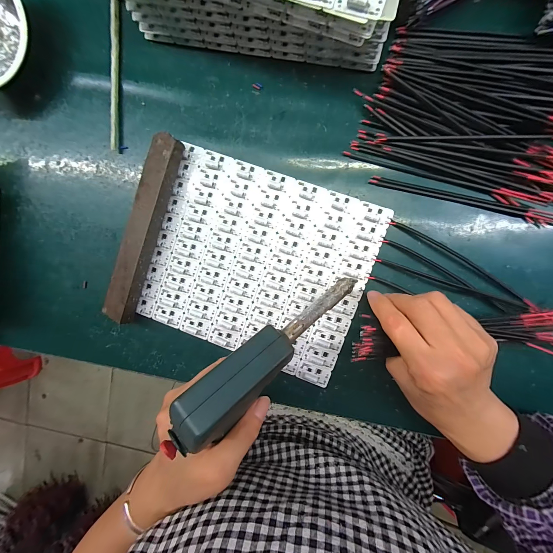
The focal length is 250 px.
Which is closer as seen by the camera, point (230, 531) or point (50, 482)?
point (230, 531)

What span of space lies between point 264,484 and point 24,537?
1300 millimetres

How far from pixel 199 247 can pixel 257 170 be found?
105 mm

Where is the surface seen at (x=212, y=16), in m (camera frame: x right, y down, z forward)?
(-0.059, -0.241, 0.233)

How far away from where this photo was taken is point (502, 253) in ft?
0.81

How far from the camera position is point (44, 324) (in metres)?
0.31

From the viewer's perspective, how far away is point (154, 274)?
0.28 m

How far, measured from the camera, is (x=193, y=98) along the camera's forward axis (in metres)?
0.27

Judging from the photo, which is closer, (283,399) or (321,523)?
(321,523)

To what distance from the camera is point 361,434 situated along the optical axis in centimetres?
32.5

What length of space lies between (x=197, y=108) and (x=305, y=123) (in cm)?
11.7

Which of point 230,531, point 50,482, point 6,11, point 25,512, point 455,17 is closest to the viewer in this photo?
point 230,531

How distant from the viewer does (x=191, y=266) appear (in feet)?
0.92

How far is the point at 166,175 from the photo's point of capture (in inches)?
10.01

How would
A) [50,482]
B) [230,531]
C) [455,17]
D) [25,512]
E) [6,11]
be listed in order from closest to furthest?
[230,531] → [455,17] → [6,11] → [25,512] → [50,482]

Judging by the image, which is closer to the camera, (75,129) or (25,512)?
(75,129)

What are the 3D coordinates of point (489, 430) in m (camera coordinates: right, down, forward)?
(0.169, 0.122, 0.199)

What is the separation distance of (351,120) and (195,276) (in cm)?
23.1

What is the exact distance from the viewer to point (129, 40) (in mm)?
273

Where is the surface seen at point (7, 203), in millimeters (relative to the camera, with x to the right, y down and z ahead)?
(-321, -87, 300)

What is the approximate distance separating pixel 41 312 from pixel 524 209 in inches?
21.16

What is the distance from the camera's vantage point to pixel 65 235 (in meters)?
0.29

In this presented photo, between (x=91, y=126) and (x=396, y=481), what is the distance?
1.820 feet
